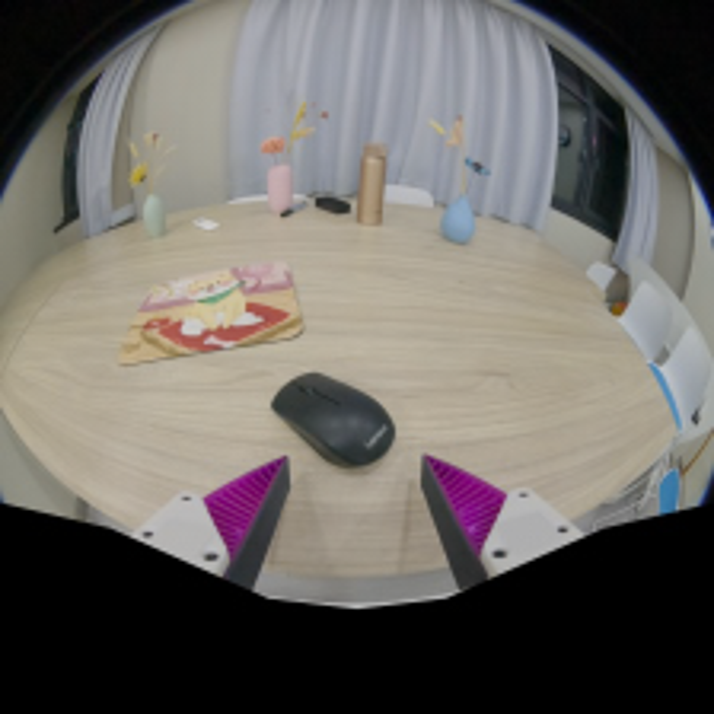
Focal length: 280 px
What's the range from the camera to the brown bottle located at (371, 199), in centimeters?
Approximately 60.0 cm
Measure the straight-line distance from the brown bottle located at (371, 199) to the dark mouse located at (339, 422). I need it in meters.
Approximately 0.586 m
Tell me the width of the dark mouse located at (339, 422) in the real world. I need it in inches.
Approximately 2.3 in
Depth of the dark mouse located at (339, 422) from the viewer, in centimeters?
Approximately 20.5 cm
